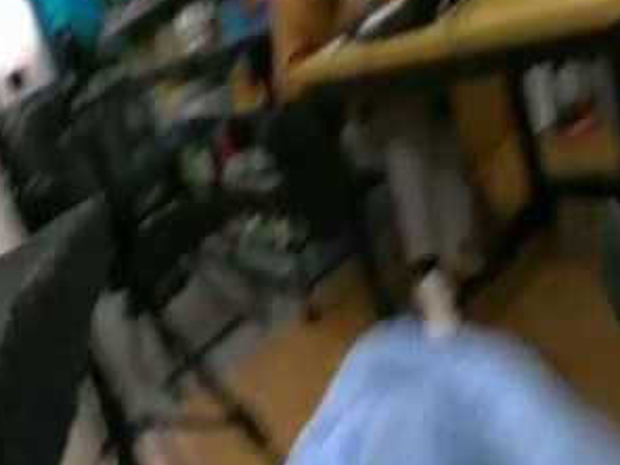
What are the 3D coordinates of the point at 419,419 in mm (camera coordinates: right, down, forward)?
(38, 49, 239)

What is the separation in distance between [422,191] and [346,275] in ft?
2.741

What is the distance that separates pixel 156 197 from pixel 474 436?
2818 millimetres

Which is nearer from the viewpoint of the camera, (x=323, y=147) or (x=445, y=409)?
(x=445, y=409)

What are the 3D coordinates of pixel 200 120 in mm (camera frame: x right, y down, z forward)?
(-504, -385, 3094)

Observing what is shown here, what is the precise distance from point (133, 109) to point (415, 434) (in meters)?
3.267

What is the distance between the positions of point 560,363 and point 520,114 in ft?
2.372

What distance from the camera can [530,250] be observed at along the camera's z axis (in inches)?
86.52

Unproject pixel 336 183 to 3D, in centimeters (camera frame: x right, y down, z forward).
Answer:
(7.0, -10.1, 185.4)

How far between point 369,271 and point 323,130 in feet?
1.064

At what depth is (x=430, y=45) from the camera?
52.78 inches

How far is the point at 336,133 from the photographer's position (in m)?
1.839

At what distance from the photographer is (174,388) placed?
8.265 ft

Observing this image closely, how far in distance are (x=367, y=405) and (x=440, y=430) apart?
36 mm

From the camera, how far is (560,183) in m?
2.317

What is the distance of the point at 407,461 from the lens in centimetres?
23.8

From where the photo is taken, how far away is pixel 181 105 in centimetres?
340.5

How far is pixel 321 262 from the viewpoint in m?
2.667

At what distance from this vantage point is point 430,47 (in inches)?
52.78
